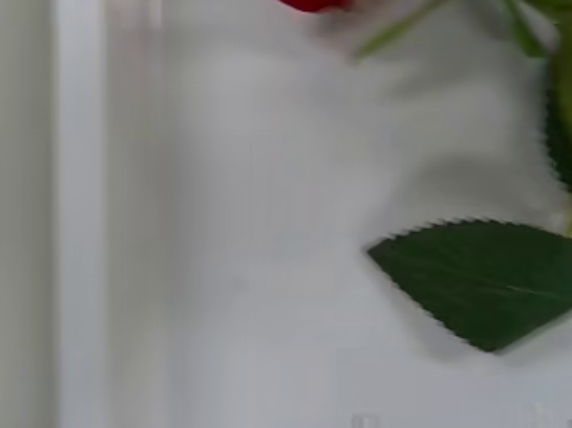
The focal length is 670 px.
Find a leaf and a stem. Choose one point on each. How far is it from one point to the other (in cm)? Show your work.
Leaf: at (484, 285), depth ≈ 16.3 cm
Stem: at (395, 32), depth ≈ 17.3 cm
Offset in the image plane ≈ 6.6 cm
Depth offset = 17.3 − 16.3 = 1.0 cm
Straight-line distance = √(offset in the image plane² + depth offset²) = √(6.6² + 1.0²) = 6.7 cm
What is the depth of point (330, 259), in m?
0.172
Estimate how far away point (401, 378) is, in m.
0.167
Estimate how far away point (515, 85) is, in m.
0.166
